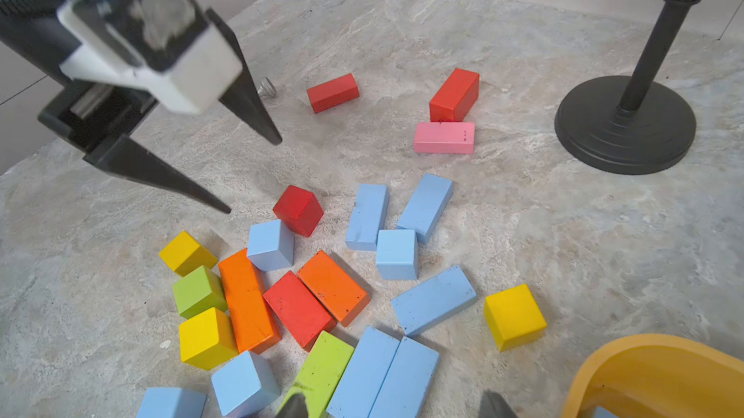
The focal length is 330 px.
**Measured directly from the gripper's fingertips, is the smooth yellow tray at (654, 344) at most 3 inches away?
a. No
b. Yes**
a. No

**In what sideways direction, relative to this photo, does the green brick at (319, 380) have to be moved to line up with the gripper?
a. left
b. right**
b. right

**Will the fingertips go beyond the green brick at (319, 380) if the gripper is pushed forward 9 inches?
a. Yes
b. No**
a. Yes

